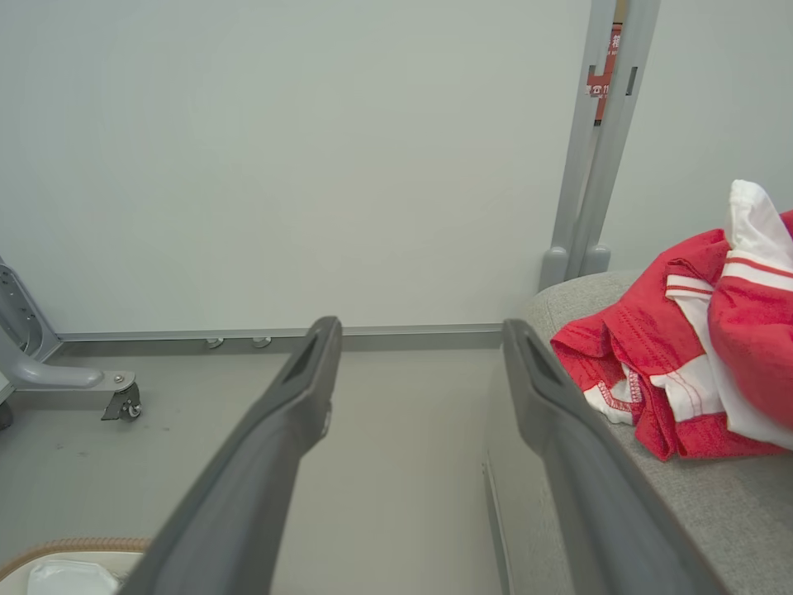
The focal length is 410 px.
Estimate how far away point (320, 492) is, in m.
0.579
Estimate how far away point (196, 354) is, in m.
0.831
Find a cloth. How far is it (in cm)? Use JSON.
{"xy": [754, 354], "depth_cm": 18.7}
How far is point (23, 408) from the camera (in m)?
0.723
